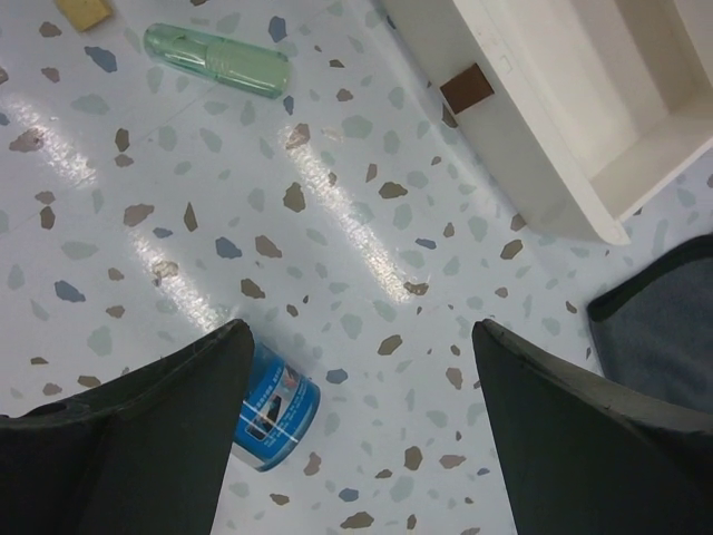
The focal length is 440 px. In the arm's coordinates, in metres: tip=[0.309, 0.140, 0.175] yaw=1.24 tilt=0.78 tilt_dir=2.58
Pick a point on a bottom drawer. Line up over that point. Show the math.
Bottom drawer: at (625, 123)
Going straight down, the gripper lands at: (312, 271)
Gap right in the picture ≈ 0.239 m
Gap up in the picture ≈ 0.111 m
Picture right, in the arm's axes = (cos(yaw), sin(yaw)) = (cos(1.24), sin(1.24)) = (0.325, 0.946)
Picture up, in the arm's axes = (-sin(yaw), cos(yaw)) = (-0.946, 0.325)
Move = gap right * picture right + gap up * picture up = 0.239 * (0.325, 0.946) + 0.111 * (-0.946, 0.325) = (-0.027, 0.262) m
Goal = tip + move = (0.309, 0.140) + (-0.027, 0.262) = (0.282, 0.402) m
Length of the move = sqrt((-0.027)^2 + 0.262^2) = 0.263 m
Lined up before moving (within 0.02 m)? 0.263 >= 0.02, so no
